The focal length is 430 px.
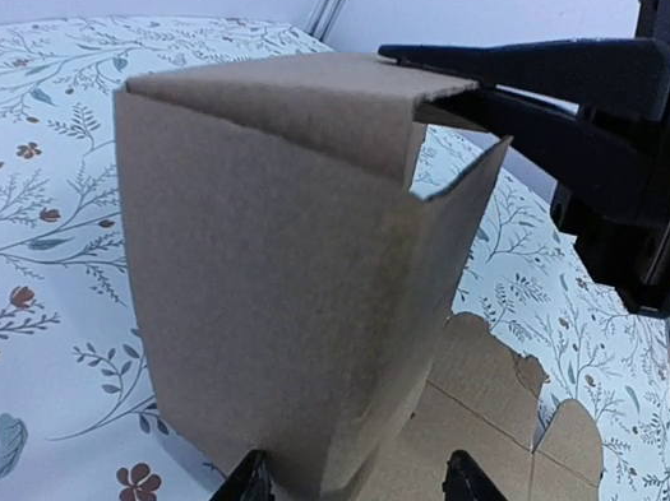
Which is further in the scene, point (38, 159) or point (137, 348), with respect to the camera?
point (38, 159)

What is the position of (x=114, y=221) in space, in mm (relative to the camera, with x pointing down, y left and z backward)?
(-15, 115, -207)

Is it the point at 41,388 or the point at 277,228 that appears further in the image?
the point at 41,388

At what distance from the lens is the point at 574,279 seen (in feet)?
1.27

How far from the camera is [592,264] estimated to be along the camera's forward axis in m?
0.12

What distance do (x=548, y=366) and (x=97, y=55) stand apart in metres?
0.45

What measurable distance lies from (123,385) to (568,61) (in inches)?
7.10

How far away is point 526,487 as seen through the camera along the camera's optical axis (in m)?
0.18

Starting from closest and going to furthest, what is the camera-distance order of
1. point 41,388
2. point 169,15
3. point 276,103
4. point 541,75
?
1. point 276,103
2. point 541,75
3. point 41,388
4. point 169,15

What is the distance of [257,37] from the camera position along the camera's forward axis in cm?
51.9

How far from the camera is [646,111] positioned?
0.259ft

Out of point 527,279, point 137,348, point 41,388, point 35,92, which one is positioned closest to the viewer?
point 41,388

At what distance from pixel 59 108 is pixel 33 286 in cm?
15.7

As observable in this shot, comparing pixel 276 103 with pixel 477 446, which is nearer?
pixel 276 103

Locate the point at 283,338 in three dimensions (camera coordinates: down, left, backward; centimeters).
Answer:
(1.6, 0.9, -7.8)

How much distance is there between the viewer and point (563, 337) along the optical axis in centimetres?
30.4

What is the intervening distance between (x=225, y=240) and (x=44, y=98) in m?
0.28

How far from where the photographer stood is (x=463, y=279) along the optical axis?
30.1cm

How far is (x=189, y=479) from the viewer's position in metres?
0.14

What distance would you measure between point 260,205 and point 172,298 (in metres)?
0.04

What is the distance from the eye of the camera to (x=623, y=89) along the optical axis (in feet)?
0.26

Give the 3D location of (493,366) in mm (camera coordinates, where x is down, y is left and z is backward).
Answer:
(70, -95, -244)
